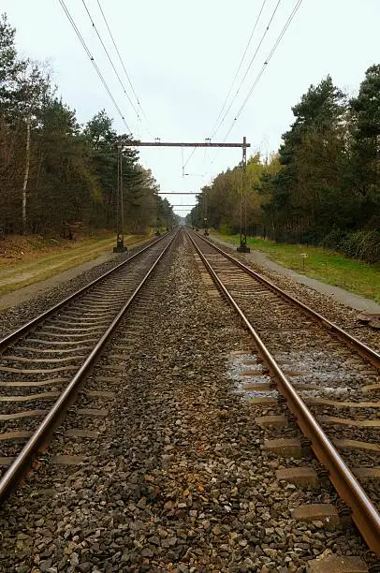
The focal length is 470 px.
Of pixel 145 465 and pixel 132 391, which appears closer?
pixel 145 465

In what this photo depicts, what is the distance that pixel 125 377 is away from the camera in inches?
252

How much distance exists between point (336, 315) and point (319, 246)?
1036 inches

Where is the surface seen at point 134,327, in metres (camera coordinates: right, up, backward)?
(-1.12, -0.82, -9.45)

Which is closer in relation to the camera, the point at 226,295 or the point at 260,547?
the point at 260,547

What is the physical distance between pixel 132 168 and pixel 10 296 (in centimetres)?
5550

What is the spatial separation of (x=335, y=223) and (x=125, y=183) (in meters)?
35.7

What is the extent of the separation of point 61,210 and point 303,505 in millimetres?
40754

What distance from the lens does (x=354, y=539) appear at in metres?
3.10

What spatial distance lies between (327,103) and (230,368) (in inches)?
1510

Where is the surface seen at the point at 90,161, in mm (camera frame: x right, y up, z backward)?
(-11234, 14082, -53156)

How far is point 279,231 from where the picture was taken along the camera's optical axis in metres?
49.0

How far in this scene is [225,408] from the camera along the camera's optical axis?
17.7ft

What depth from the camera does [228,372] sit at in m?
6.66

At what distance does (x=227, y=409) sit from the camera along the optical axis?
535cm

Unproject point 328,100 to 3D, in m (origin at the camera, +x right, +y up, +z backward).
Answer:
(11.76, 15.72, -39.91)

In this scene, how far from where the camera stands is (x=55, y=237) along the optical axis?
140 ft

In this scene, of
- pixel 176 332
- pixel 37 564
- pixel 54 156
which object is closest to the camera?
pixel 37 564

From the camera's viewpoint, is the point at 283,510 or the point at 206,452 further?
the point at 206,452

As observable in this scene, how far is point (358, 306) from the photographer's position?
12625 millimetres

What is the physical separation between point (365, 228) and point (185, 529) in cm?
2873

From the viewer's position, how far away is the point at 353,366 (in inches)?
275

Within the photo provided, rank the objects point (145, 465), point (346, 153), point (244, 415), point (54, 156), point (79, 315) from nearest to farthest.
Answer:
point (145, 465) < point (244, 415) < point (79, 315) < point (346, 153) < point (54, 156)
